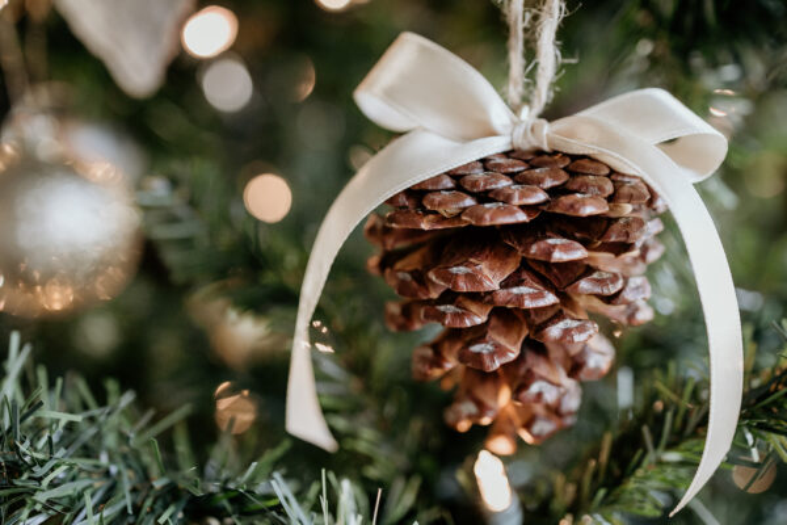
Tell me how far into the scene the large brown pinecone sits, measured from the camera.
6.8 inches
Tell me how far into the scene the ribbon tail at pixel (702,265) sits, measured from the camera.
6.7 inches
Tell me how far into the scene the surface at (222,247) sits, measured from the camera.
10.0 inches
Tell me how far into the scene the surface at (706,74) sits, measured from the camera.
9.2 inches
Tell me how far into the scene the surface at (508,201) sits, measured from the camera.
6.5 inches
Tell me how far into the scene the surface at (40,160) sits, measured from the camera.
10.1 inches
